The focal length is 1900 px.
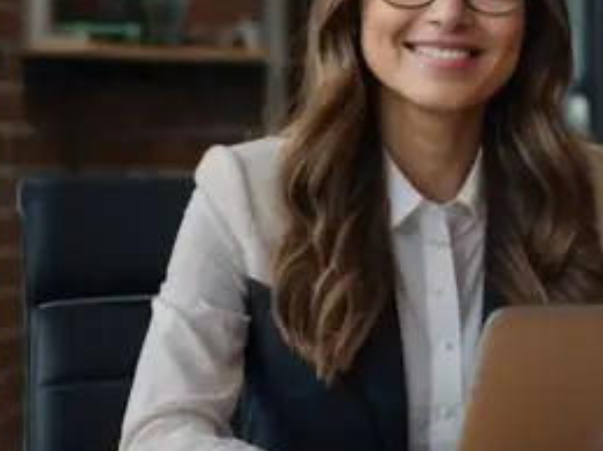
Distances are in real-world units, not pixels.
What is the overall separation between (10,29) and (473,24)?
1.80 m

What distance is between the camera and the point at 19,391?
12.1ft

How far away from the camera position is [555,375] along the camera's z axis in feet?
4.35

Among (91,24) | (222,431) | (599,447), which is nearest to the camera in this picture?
(599,447)

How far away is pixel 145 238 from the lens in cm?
210

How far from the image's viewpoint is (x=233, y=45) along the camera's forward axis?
3835mm

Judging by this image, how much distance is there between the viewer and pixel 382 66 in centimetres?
196

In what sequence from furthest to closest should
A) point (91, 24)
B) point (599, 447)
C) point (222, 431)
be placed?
1. point (91, 24)
2. point (222, 431)
3. point (599, 447)

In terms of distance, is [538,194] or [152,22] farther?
[152,22]

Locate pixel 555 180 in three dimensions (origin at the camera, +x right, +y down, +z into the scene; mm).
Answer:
(271, -49, 2015)

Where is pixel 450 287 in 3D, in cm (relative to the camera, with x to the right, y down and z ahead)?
(15, 6, 196)

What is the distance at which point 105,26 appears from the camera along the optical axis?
3694 millimetres

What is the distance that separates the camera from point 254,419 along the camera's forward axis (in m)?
1.99

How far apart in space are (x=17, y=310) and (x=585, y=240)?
1.84 m

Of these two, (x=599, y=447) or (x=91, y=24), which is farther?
(x=91, y=24)

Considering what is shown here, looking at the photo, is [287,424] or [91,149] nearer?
[287,424]

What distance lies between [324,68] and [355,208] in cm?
16

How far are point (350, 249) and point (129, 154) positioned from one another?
84.1 inches

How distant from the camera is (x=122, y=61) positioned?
3958 millimetres

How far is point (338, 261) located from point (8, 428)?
70.5 inches

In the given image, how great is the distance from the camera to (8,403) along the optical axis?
3571mm

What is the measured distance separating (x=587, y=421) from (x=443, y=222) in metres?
0.64

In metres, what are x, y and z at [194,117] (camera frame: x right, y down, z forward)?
(-0.22, -0.23, 4.01)
